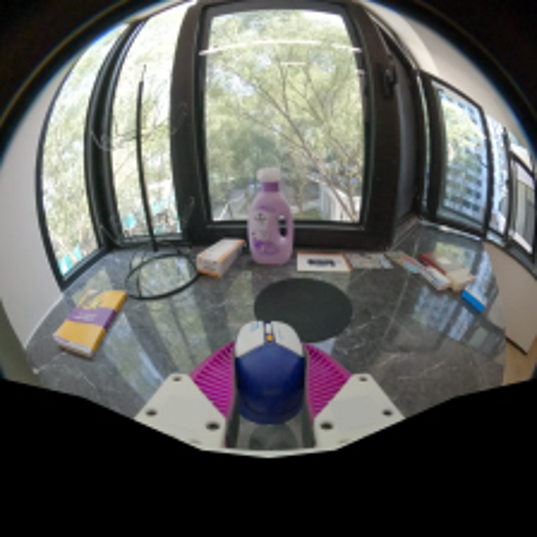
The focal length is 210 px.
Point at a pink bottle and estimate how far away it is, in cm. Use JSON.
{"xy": [267, 245], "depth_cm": 58.9}
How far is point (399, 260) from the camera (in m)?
0.633
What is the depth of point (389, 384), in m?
0.259
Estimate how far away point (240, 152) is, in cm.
60.9
